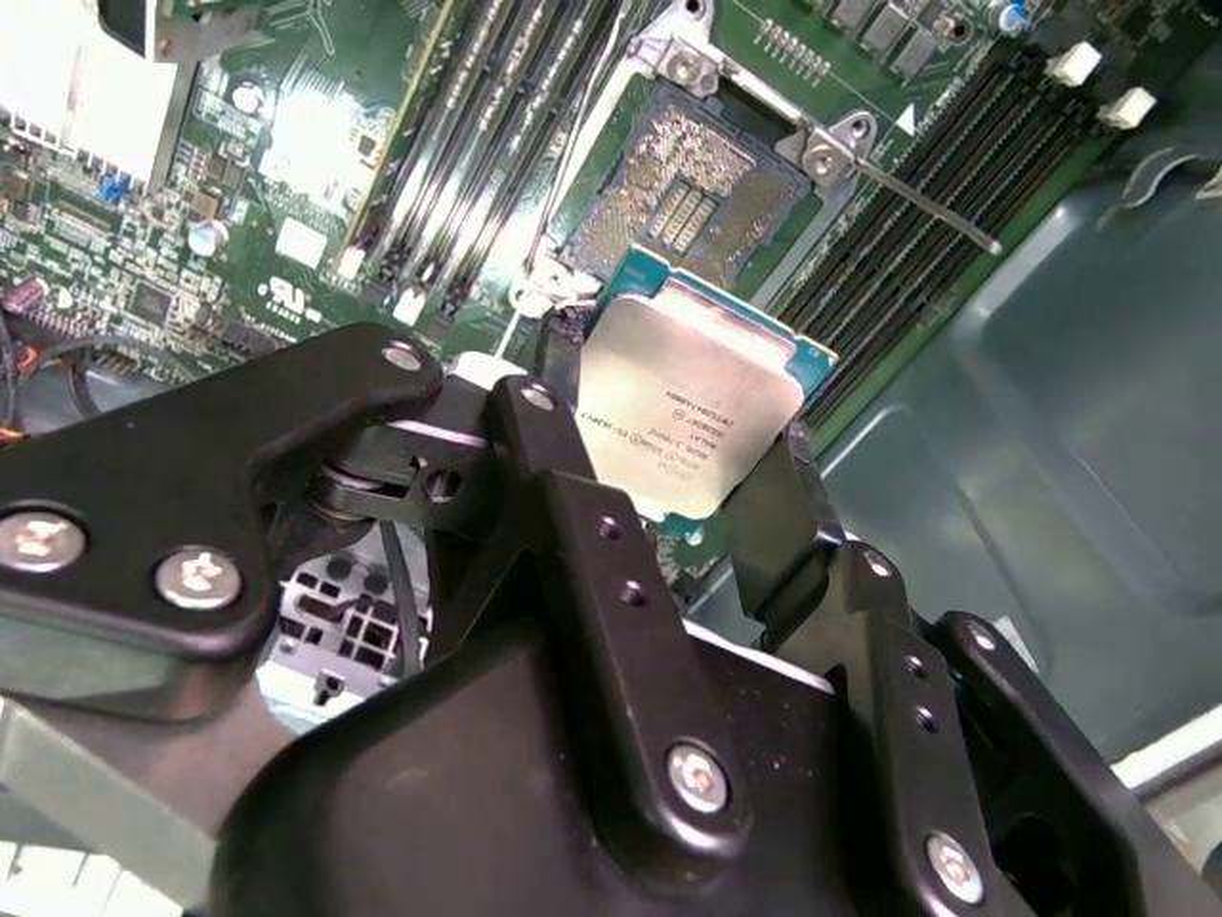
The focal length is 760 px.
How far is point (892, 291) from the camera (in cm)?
23.3
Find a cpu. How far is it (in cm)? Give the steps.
Location: (703, 405)
Edge pixels: (581, 343), (765, 448)
Apparent size = √((765 − 581)² + (448 − 343)²) = 212 px
Real size ≈ 4.3 cm
Depth = focal length × real size ÷ apparent size = 760 × 4.3 ÷ 212 = 15.4 cm
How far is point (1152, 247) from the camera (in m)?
0.188
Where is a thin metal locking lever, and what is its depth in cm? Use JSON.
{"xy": [928, 203], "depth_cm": 21.9}
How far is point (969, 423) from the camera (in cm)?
21.6
